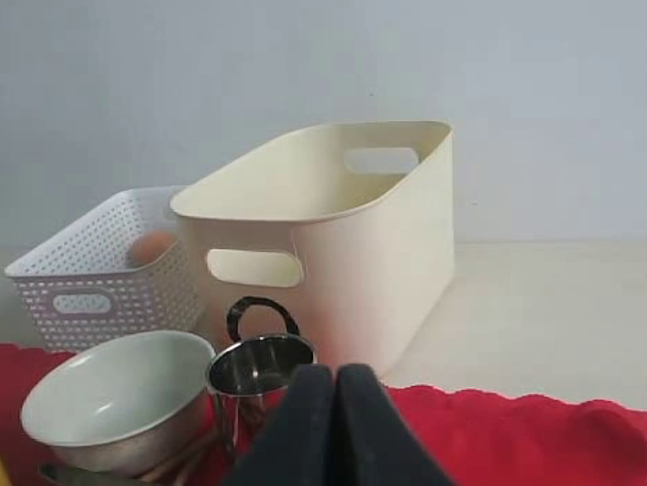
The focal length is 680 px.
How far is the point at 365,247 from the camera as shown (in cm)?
42.4

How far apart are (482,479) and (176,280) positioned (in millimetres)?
292

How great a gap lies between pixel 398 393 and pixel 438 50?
30.9cm

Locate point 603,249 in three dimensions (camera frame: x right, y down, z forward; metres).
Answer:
(0.246, 0.006, 0.604)

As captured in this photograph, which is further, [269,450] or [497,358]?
[497,358]

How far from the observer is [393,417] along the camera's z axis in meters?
0.096

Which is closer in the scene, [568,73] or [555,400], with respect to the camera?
[555,400]

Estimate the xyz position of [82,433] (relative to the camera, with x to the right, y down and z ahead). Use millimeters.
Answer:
(-154, 122, 449)

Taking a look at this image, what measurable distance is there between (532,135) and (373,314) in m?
0.260

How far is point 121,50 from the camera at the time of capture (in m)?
0.677

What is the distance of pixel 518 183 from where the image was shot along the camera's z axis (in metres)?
0.632

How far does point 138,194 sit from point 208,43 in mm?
169

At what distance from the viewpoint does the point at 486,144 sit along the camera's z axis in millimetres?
622

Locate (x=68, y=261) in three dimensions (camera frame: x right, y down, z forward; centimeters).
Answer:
(-22.9, 1.6, 62.3)

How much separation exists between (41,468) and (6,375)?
177mm

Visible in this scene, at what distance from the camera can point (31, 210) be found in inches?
31.86

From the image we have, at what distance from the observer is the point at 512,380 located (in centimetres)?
46.5

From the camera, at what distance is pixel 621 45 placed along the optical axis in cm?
55.3

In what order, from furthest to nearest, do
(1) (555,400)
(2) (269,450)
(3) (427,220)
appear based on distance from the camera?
(3) (427,220) > (1) (555,400) > (2) (269,450)

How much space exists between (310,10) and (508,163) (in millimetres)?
226

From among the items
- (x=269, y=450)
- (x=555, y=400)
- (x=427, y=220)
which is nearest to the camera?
(x=269, y=450)

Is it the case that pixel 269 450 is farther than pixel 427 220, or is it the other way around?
pixel 427 220

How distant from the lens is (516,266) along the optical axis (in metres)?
0.602
